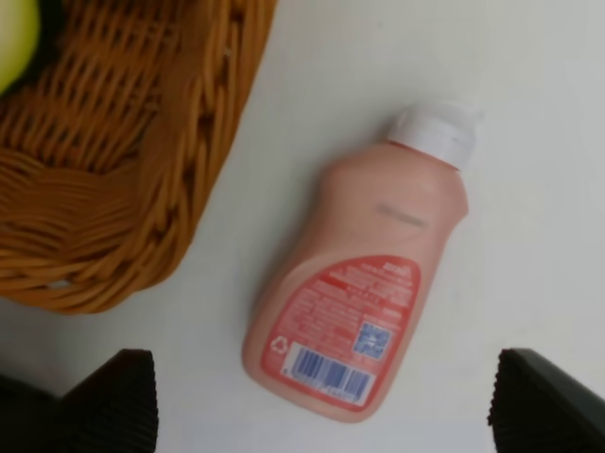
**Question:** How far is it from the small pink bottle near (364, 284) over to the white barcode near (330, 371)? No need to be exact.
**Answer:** 0.03 m.

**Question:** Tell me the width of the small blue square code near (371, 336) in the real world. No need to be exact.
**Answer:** 0.01 m.

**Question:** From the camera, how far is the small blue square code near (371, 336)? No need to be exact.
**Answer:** 0.18 m.

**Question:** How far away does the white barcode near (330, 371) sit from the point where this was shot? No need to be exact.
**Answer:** 0.18 m.

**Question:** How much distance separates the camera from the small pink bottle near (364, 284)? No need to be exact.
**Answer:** 0.18 m.

